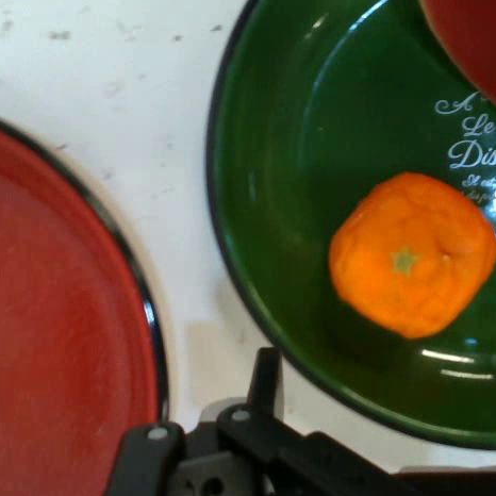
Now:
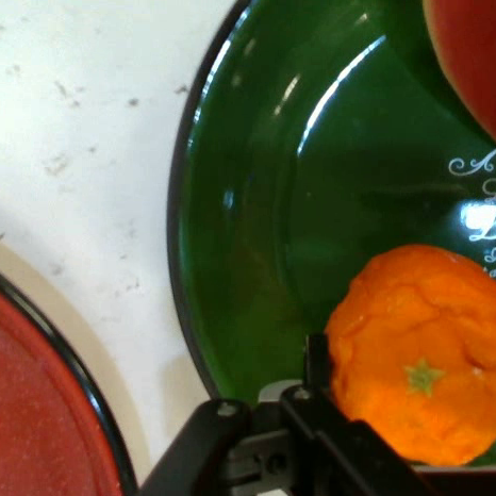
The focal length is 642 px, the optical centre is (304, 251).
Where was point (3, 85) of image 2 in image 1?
[75, 22]
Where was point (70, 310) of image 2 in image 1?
[117, 208]
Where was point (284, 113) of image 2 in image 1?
[299, 48]
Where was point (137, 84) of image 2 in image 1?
[181, 23]
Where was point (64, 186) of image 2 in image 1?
[118, 106]
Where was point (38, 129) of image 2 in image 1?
[100, 58]
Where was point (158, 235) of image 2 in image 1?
[191, 149]
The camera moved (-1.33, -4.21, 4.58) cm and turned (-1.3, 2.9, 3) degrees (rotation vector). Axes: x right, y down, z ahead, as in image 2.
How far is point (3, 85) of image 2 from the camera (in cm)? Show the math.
Match in image 1: (75, 22)
Lens distortion: small
Corrected for the turn = (75, 22) rotated by (1.3, -2.9, -3) degrees = (23, 14)
Disparity in y = 14 − 85 = -71 px
Pixels from centre = 14 − 251 = -237 px
Depth = (focal length × move down − pixels from centre × move ahead) / disparity = (642 × (-4.21) − (-237) × 4.58) / (-71) = (-2702.82 − (-1085.46)) / (-71) = -1617.36 / (-71) = 22.8 cm
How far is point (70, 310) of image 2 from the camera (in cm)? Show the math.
Match in image 1: (117, 208)
Lens distortion: small
Corrected for the turn = (117, 208) rotated by (1.3, -2.9, -3) degrees = (78, 203)
Disparity in y = 203 − 310 = -107 px
Pixels from centre = 203 − 251 = -48 px
Depth = (focal length × move down − pixels from centre × move ahead) / disparity = (642 × (-4.21) − (-48) × 4.58) / (-107) = (-2702.82 − (-219.84)) / (-107) = -2482.98 / (-107) = 23.2 cm
